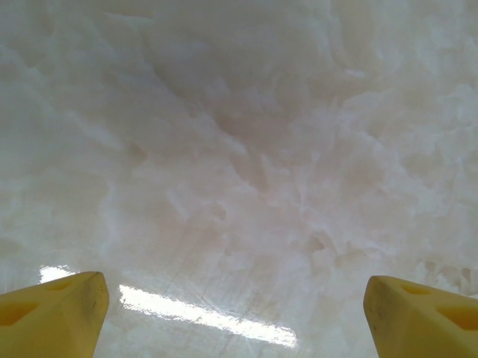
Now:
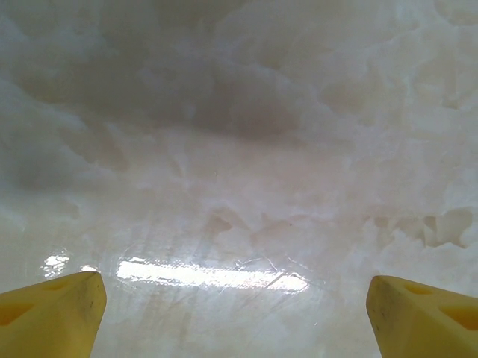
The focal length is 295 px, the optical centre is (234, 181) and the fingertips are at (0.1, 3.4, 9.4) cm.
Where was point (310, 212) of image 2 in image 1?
[380, 247]
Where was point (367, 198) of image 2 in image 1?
[422, 244]
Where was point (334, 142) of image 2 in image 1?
[405, 196]
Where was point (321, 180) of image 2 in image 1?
[392, 223]
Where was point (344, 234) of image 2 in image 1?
[402, 270]
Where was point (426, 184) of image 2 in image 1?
[465, 241]
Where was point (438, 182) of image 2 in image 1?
[474, 241]
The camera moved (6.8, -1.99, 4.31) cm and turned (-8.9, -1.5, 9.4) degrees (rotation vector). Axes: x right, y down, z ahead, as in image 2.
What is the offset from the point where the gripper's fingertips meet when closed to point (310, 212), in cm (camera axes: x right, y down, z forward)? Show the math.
In image 1: (380, 247)
Lens distortion: small
With the camera's turn undone = (380, 247) rotated by (8.9, 1.5, -9.4) degrees = (392, 176)
Parallax in x = 392 - 310 = 82 px
Pixels from centre = 392 - 234 = 158 px
Depth = (focal length * move right - pixels from centre * move ahead) / parallax = (295 * 6.8 - 158 * 4.31) / 82 = (2006 - 680.98) / 82 = 1325.02 / 82 = 16.2 cm
Right of the camera = (x - centre x) * depth / focal length = (310 - 234) * 16.2 / 295 = 4.2 cm
Down from the camera = (y - centre y) * depth / focal length = (212 - 181) * 16.2 / 295 = 1.7 cm
Offset = (right, down, depth) - fingertips = (4.2, 1.7, 16.2) - (0.1, 3.4, 9.4) = (4.1, -1.7, 6.8) cm
If I closed now, would that point be between the fingertips? no
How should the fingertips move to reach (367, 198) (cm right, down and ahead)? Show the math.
In image 1: (422, 244)
Lens distortion: small
With the camera's turn undone = (422, 244) rotated by (8.9, 1.5, -9.4) degrees = (435, 166)
Parallax in x = 435 - 367 = 68 px
Pixels from centre = 435 - 234 = 201 px
Depth = (focal length * move right - pixels from centre * move ahead) / parallax = (295 * 6.8 - 201 * 4.31) / 68 = (2006 - 866.31) / 68 = 1139.69 / 68 = 16.8 cm
Right of the camera = (x - centre x) * depth / focal length = (367 - 234) * 16.8 / 295 = 7.6 cm
Down from the camera = (y - centre y) * depth / focal length = (198 - 181) * 16.8 / 295 = 1.0 cm
Offset = (right, down, depth) - fingertips = (7.6, 1.0, 16.8) - (0.1, 3.4, 9.4) = (7.5, -2.4, 7.4) cm
If I closed now, would that point be between the fingertips? no
